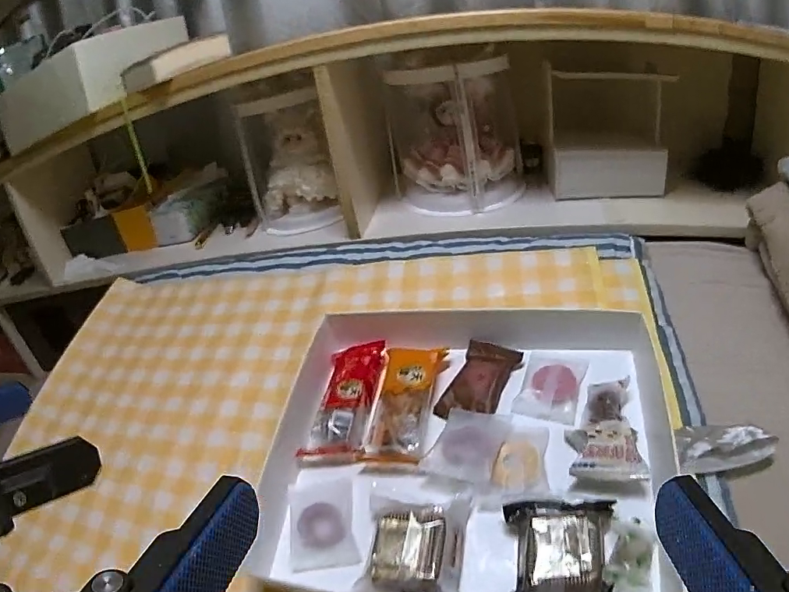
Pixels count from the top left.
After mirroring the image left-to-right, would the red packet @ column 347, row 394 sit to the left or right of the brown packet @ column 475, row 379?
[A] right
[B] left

[A] right

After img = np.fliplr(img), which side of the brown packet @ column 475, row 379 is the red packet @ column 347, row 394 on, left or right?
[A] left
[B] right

[B] right

